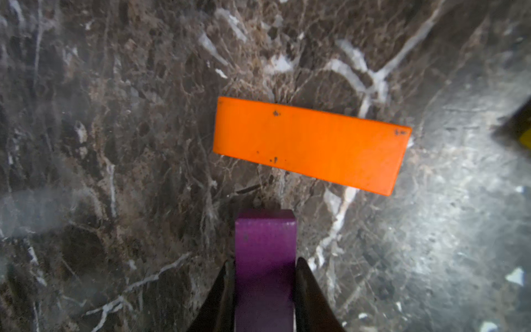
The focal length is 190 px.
Estimate the actual length of the orange block seen at 334,148.
Answer: approximately 8.7 centimetres
What's the distance from my viewpoint to the orange block seen at 334,148?
Answer: approximately 8.4 centimetres
I need the actual distance from the orange block seen at 334,148 to the purple block seen at 266,230, not the on-screen one.
Answer: approximately 4.6 centimetres
